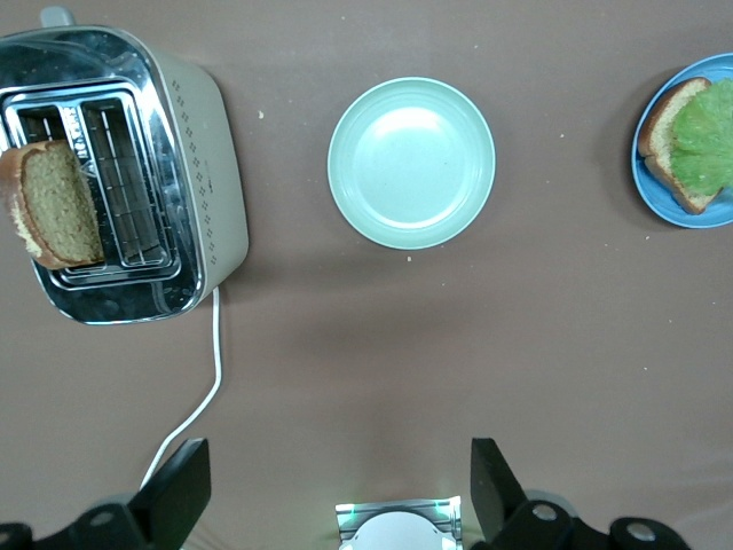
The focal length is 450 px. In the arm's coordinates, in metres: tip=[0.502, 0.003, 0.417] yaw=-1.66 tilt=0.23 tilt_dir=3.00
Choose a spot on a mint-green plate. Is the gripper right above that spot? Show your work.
Mint-green plate: pixel (410, 154)
Where the gripper would land: (365, 228)
Gap right in the image ~ 0.057 m
Gap up in the image ~ 0.087 m
Image right, in the arm's axes = (cos(yaw), sin(yaw)) = (cos(-1.66), sin(-1.66)) = (-0.089, -0.996)
Image up, in the arm's axes = (-sin(yaw), cos(yaw)) = (0.996, -0.089)
Move = gap right * image right + gap up * image up = 0.057 * (-0.089, -0.996) + 0.087 * (0.996, -0.089) = (0.082, -0.065) m
New position = tip + move = (0.502, 0.003) + (0.082, -0.065) = (0.584, -0.062) m
Distance to move = sqrt(0.082**2 + (-0.065)**2) = 0.105 m
Lined up (within 0.02 m)? 0.105 >= 0.02, so no
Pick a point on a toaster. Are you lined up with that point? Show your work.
Toaster: pixel (141, 117)
Where the gripper would land: (365, 228)
Gap right in the image ~ -0.175 m
Gap up in the image ~ 0.129 m
Image right, in the arm's axes = (cos(yaw), sin(yaw)) = (cos(-1.66), sin(-1.66)) = (-0.089, -0.996)
Image up, in the arm's axes = (-sin(yaw), cos(yaw)) = (0.996, -0.089)
Move = gap right * image right + gap up * image up = -0.175 * (-0.089, -0.996) + 0.129 * (0.996, -0.089) = (0.144, 0.163) m
New position = tip + move = (0.502, 0.003) + (0.144, 0.163) = (0.646, 0.166) m
Distance to move = sqrt(0.144**2 + 0.163**2) = 0.217 m
Lined up (within 0.02 m)? 0.217 >= 0.02, so no
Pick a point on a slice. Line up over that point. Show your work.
Slice: pixel (47, 197)
Where the gripper would land: (365, 228)
Gap right in the image ~ -0.251 m
Gap up in the image ~ 0.069 m
Image right, in the arm's axes = (cos(yaw), sin(yaw)) = (cos(-1.66), sin(-1.66)) = (-0.089, -0.996)
Image up, in the arm's axes = (-sin(yaw), cos(yaw)) = (0.996, -0.089)
Move = gap right * image right + gap up * image up = -0.251 * (-0.089, -0.996) + 0.069 * (0.996, -0.089) = (0.091, 0.244) m
New position = tip + move = (0.502, 0.003) + (0.091, 0.244) = (0.593, 0.247) m
Distance to move = sqrt(0.091**2 + 0.244**2) = 0.260 m
Lined up before moving (within 0.02 m)? 0.260 >= 0.02, so no
